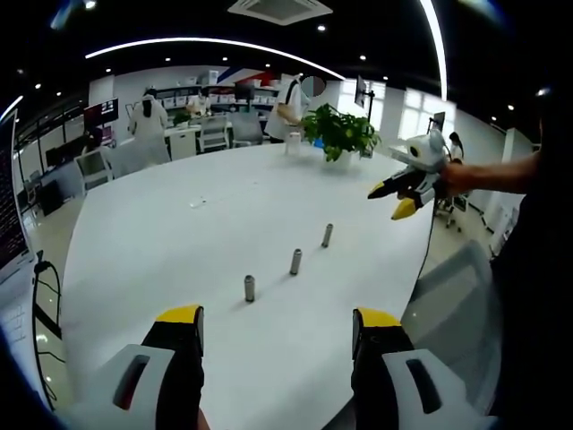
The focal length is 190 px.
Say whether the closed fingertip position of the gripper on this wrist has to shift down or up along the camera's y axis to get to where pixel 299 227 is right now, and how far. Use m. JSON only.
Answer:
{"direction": "up", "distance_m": 0.048}

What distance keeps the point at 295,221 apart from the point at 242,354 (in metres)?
0.35

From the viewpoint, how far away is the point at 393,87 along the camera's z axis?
367.1 cm

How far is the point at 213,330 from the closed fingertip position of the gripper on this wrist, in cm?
18.9

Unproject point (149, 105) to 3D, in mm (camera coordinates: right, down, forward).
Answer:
(-1617, -1455, 1559)

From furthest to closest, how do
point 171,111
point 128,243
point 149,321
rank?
point 171,111, point 128,243, point 149,321

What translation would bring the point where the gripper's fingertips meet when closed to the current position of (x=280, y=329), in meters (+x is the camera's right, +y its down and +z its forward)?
(-0.005, 0.099, 0.136)

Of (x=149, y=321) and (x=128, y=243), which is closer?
(x=149, y=321)

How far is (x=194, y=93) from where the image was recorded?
4059 millimetres

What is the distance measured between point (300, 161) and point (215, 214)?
2.186ft

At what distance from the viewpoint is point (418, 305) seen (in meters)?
0.31

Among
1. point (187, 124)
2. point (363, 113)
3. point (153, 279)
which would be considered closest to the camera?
point (153, 279)

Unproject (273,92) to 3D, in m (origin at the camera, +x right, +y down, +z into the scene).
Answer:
(-0.258, -4.128, 4.940)

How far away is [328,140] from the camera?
2.529 feet

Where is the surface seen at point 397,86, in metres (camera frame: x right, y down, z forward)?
(3.316, -3.915, 3.556)

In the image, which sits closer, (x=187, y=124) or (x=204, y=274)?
(x=204, y=274)

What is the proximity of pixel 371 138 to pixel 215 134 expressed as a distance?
2682mm

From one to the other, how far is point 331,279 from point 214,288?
0.708 ft

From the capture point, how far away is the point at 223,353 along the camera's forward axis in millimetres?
209

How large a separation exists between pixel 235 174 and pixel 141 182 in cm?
44.3

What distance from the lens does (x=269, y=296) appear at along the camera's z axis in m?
0.30

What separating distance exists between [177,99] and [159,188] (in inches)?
206.65

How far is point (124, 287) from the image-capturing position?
0.26 m

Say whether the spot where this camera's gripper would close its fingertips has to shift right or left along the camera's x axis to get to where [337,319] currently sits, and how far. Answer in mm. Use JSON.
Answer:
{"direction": "right", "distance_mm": 86}

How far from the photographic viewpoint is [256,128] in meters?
2.28

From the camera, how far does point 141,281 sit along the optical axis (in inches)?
11.00

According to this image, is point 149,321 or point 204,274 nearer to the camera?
point 149,321
